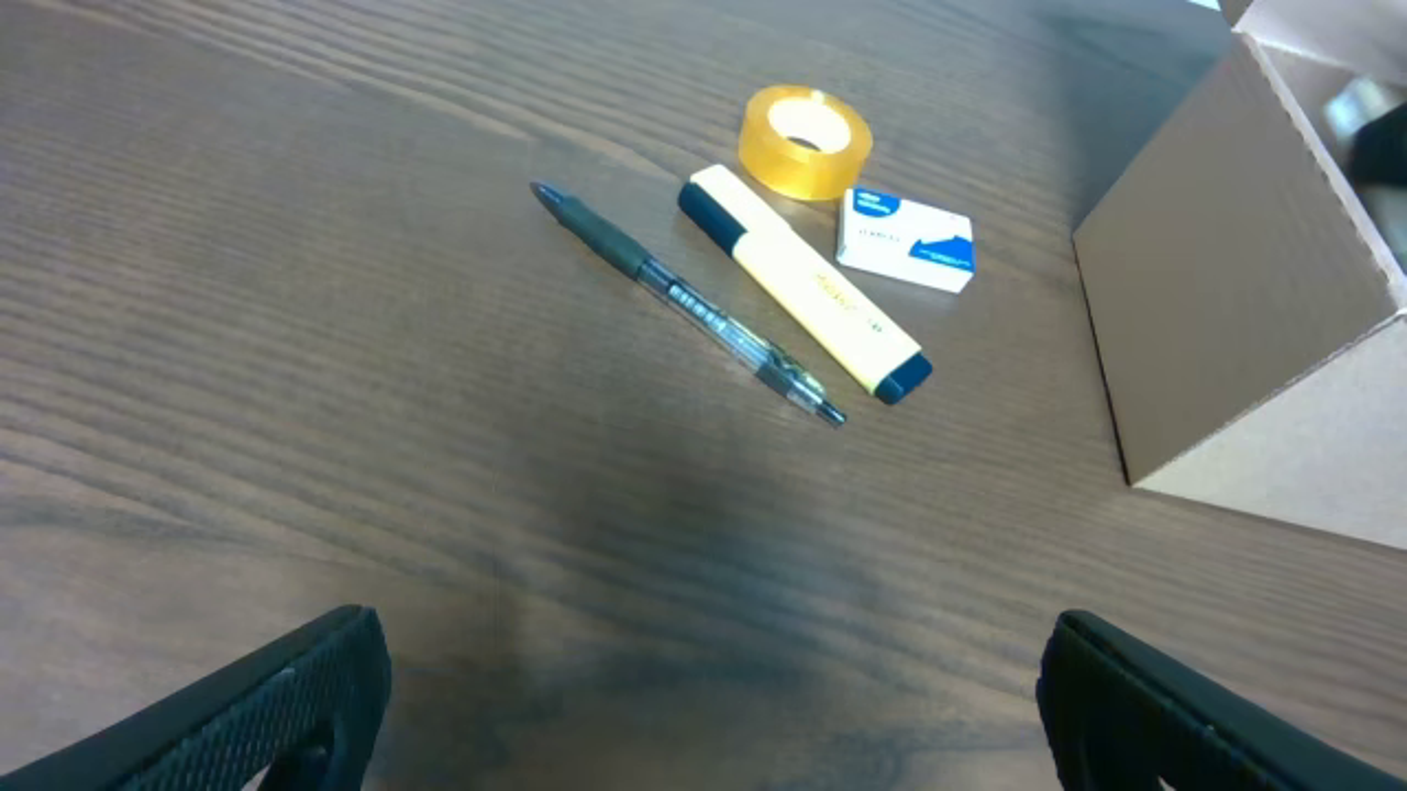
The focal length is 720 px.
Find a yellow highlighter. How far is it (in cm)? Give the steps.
Location: (823, 299)
Edge pixels: (694, 173), (914, 388)
Apparent size = sqrt((914 - 694)^2 + (388 - 173)^2) = 308 px
Actual size: about 11.6 cm
Depth = focal length * actual size / apparent size = 720 * 11.6 / 308 = 27.1 cm
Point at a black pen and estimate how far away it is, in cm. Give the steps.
Location: (618, 249)
Edge pixels: (535, 183), (843, 421)
Apparent size = sqrt((843 - 535)^2 + (421 - 183)^2) = 389 px
Actual size: about 14.4 cm
Depth = focal length * actual size / apparent size = 720 * 14.4 / 389 = 26.7 cm
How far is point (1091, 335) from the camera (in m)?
0.295
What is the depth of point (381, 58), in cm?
29.6
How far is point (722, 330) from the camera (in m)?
0.248
